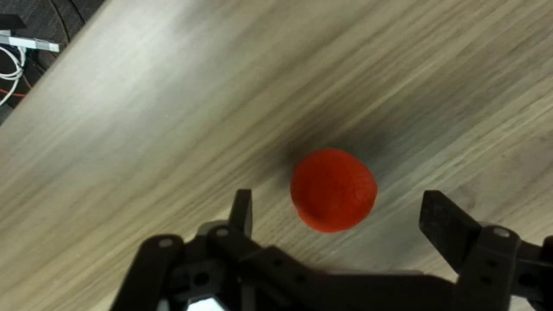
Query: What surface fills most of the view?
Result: a wood-grain tabletop
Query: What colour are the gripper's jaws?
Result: black
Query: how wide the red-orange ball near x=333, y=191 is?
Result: 1.7 in
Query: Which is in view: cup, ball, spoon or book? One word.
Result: ball
